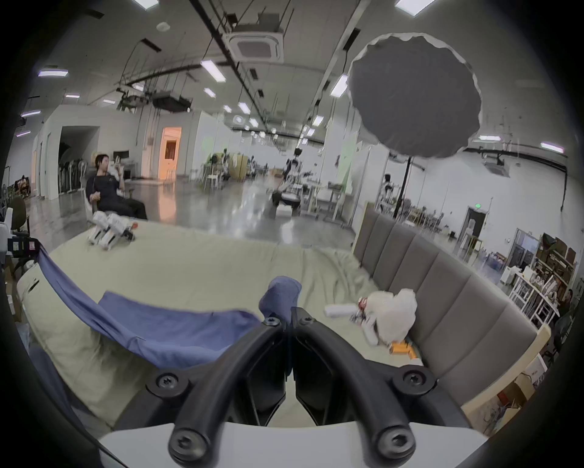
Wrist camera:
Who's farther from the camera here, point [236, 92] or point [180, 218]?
point [236, 92]
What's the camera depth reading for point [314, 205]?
14.5 ft
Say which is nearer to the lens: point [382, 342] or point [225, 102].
point [382, 342]
